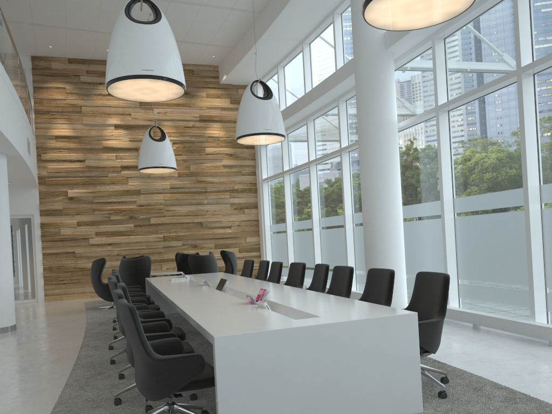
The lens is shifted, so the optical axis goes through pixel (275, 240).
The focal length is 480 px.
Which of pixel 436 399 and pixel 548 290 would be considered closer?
pixel 436 399

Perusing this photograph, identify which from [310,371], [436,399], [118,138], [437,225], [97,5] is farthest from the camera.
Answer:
[118,138]

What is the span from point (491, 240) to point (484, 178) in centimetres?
85

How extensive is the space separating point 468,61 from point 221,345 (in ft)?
18.9

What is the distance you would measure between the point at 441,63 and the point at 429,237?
2.69 meters

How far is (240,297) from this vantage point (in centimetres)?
558

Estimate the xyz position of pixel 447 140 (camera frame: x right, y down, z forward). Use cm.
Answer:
(257, -149, 719)

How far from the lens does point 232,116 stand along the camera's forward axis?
14553 millimetres

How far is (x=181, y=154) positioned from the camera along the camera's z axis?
1413 cm

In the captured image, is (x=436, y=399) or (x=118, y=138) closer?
(x=436, y=399)

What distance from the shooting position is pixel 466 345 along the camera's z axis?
5451 mm

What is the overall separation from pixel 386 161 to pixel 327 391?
205 inches

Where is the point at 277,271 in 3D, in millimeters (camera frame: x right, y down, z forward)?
(22, 511, 7671)

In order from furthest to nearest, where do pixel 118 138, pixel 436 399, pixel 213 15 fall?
pixel 118 138 > pixel 213 15 > pixel 436 399

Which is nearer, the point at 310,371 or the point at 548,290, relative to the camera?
the point at 310,371

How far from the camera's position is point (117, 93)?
543 centimetres

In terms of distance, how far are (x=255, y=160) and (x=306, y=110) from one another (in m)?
3.96

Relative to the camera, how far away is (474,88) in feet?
21.8

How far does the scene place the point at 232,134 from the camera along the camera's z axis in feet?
47.8

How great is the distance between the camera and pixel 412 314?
346 cm

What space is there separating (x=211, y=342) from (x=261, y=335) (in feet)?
1.07

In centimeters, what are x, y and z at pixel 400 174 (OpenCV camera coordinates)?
(206, -108, 791)

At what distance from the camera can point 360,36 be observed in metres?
7.80
